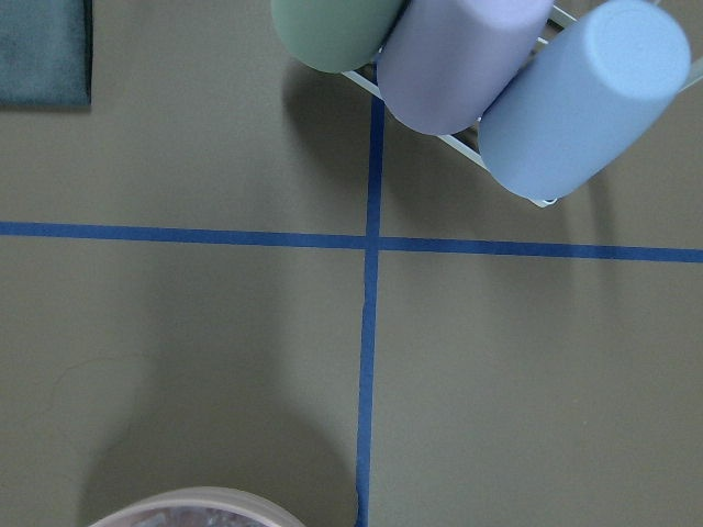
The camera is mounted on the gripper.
Question: Could you tell me how far apart the point at (636, 57) and the cup rack at (462, 149) really are, in millimetres?
Answer: Approximately 156 millimeters.

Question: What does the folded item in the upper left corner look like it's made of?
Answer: Fabric

Question: Along the viewing direction, how far away is the cup rack at (462, 149), in millimetres?
Answer: The cup rack at (462, 149) sits about 376 millimeters away.

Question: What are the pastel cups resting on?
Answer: A white rack

Question: Between the point at (75, 124) and the point at (57, 118), how far is it, in millimetres?
Answer: Looks like 14 millimeters.

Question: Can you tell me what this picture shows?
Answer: A tabletop divided by crossing blue lines, with green, purple and blue cups on a white rack at the top, a folded dark teal cloth in the upper left and part of a round pale container at the bottom.

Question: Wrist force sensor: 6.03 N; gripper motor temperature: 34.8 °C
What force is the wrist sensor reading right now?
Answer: The wrist force sensor reads 6.03 N.

